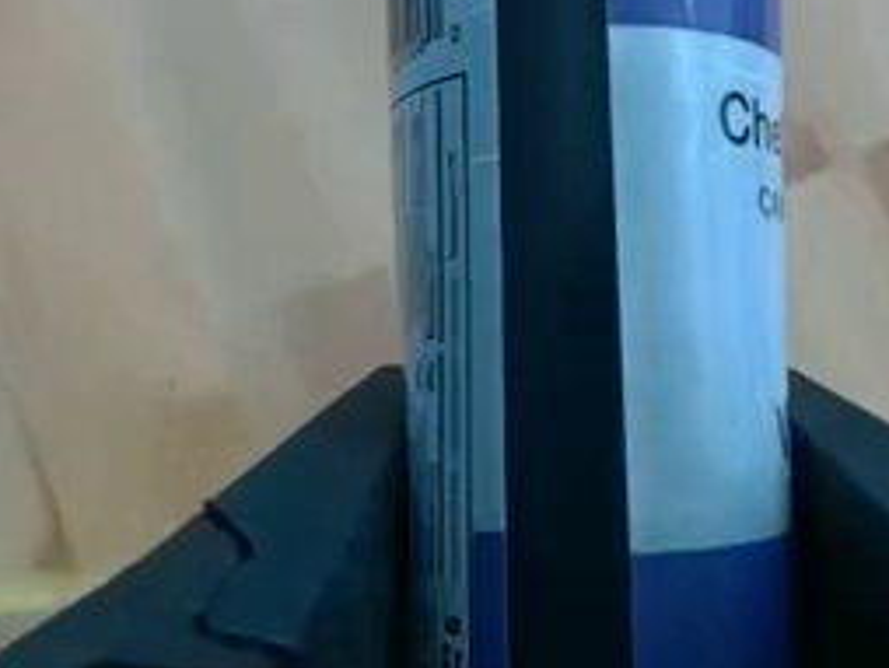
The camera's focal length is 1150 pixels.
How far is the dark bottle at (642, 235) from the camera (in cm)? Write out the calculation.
True size ≈ 2.8 cm
Edges: (399, 237), (781, 234)
Size in the image = √((781 − 399)² + (237 − 234)²) = 382 px
Depth = focal length × true size / size in the image = 1150 × 2.8 / 382 = 8.4 cm
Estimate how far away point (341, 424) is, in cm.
9.1
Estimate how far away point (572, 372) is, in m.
0.079
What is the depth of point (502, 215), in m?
0.081
